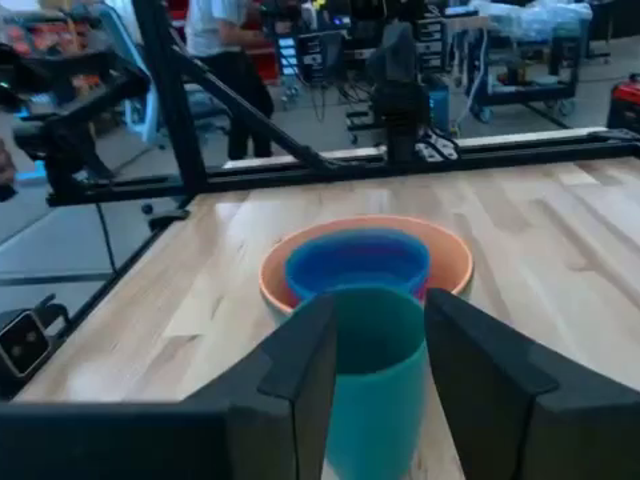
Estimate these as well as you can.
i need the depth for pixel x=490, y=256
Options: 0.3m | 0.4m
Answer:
0.4m
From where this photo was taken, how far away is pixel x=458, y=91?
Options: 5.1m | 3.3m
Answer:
3.3m
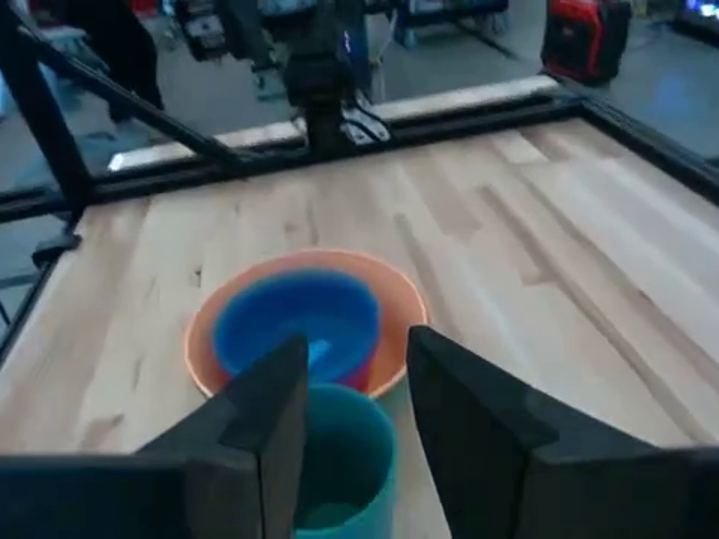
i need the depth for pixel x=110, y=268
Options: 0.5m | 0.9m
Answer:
0.5m
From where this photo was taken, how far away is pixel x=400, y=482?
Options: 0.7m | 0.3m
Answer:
0.3m
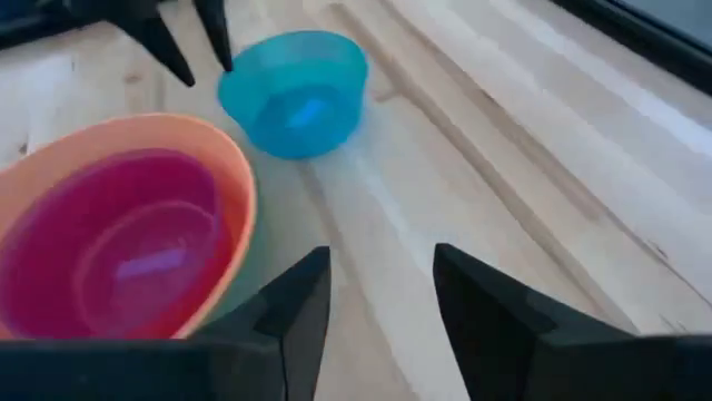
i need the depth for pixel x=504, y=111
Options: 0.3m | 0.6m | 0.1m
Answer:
0.3m
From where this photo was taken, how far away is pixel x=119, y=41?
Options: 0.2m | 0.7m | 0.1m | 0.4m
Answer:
0.4m
